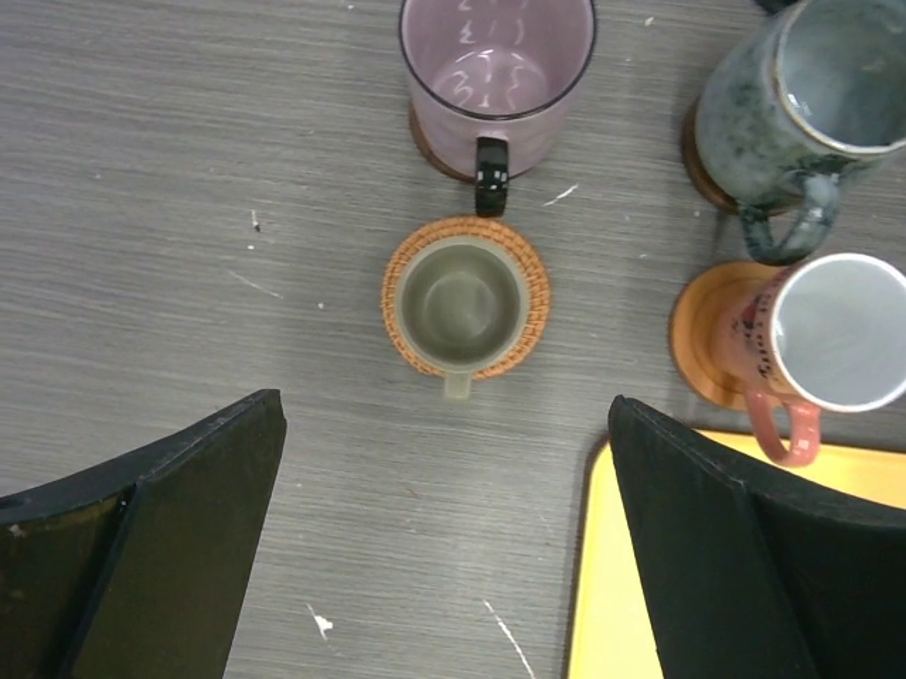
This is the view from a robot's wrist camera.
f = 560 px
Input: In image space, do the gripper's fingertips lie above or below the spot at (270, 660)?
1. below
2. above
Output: 2. above
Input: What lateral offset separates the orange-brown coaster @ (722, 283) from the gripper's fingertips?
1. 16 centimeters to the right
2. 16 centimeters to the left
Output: 1. 16 centimeters to the right
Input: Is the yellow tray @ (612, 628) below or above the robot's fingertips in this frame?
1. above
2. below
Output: 2. below
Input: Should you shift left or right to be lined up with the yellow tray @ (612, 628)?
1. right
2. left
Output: 1. right
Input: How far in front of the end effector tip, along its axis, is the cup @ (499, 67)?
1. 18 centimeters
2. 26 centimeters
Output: 2. 26 centimeters
